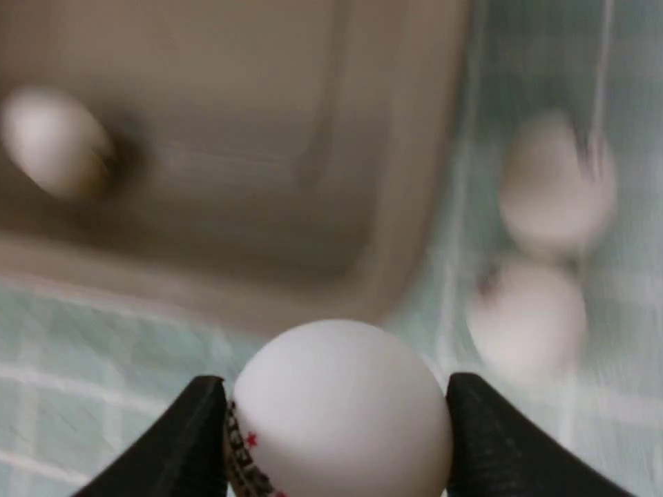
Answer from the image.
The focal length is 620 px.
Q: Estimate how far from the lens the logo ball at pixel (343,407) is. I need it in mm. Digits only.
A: 91
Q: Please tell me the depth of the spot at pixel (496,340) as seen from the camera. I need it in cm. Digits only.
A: 23.0
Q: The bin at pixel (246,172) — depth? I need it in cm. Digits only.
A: 25.4
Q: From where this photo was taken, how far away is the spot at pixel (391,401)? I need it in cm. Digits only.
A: 9.4
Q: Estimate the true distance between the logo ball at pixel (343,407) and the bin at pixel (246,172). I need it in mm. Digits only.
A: 176
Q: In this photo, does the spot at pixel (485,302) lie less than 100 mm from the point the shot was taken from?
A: No.
